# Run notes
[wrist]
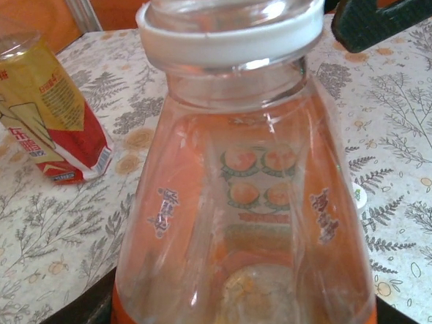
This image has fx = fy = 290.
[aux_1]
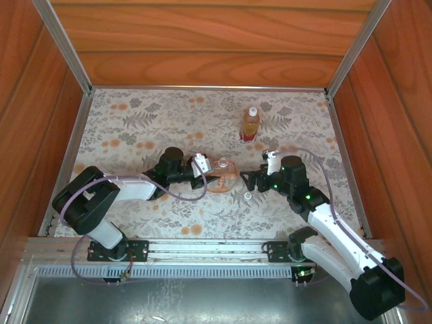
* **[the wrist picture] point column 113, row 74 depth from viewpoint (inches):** 19.0
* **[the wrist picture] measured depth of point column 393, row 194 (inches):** 9.0
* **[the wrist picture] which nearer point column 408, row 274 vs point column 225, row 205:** point column 408, row 274
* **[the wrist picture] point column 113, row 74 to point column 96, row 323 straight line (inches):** 18.9
